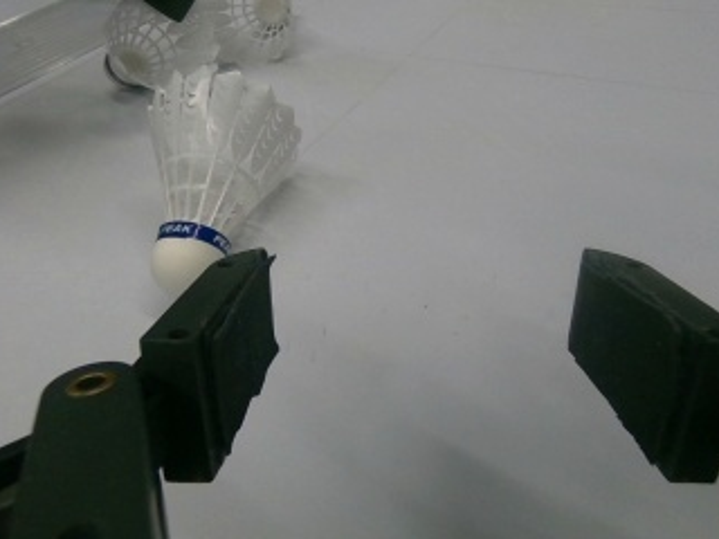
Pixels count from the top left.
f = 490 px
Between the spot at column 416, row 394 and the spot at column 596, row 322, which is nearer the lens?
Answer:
the spot at column 596, row 322
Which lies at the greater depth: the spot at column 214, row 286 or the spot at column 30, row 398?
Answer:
the spot at column 30, row 398
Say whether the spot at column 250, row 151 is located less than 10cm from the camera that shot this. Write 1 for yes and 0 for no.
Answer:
0
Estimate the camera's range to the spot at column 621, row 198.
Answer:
roughly 19.0cm
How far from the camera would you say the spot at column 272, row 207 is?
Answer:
roughly 21.5cm
